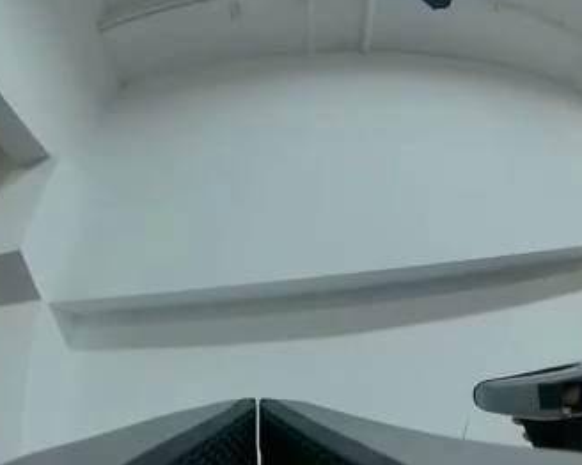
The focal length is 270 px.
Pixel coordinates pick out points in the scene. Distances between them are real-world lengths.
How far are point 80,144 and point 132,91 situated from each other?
674 mm

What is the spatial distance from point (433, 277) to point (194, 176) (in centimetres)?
102.5

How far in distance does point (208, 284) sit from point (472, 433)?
1007mm

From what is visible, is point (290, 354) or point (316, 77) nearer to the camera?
point (290, 354)

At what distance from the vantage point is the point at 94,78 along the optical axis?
53.15 inches

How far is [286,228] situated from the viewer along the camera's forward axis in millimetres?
920

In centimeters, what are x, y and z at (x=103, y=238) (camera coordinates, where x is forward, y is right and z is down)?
(92.1, -74.3, 0.8)

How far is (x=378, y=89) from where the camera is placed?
1453 millimetres

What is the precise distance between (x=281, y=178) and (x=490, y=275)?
93.6 centimetres

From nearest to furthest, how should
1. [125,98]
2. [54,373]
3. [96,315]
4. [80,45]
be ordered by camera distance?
[54,373] → [96,315] → [80,45] → [125,98]

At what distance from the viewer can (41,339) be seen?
687mm

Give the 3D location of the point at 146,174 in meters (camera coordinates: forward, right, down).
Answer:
(1.112, -0.647, -0.278)

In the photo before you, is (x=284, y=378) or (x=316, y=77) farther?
(x=316, y=77)

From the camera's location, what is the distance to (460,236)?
0.90 m

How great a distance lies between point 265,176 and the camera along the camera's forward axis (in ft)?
3.49

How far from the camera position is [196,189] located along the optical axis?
104.3 cm

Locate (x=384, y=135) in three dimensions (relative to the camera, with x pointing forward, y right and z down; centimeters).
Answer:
(120.4, 42.8, -44.6)

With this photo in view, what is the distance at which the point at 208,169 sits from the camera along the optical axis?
1104 mm

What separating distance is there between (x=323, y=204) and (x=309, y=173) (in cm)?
17.1

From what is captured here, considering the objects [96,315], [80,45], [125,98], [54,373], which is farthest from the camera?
[125,98]

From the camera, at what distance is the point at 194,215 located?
96.4cm

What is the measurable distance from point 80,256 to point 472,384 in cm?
153.5

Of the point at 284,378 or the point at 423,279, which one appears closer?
the point at 284,378
